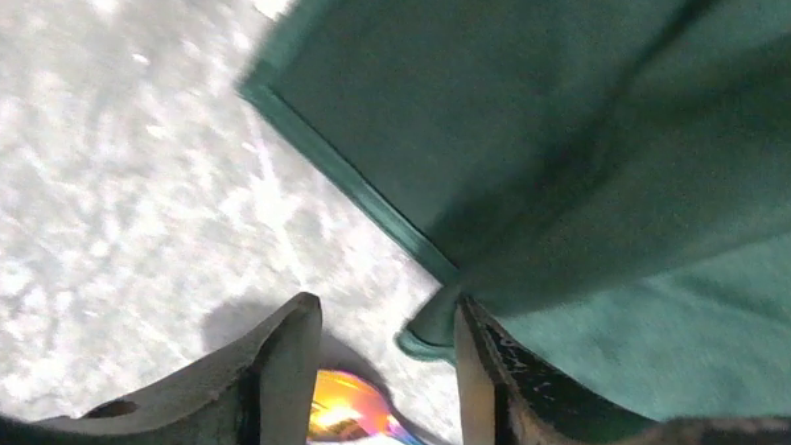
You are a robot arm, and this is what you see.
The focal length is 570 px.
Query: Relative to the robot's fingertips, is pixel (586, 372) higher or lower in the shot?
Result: In the shot, pixel (586, 372) appears lower than the robot's fingertips.
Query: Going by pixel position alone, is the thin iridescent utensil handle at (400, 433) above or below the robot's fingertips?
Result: The thin iridescent utensil handle at (400, 433) appears below the robot's fingertips in the picture.
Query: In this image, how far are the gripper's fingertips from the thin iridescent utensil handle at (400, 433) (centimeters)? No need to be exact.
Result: About 9 centimeters from the thin iridescent utensil handle at (400, 433).
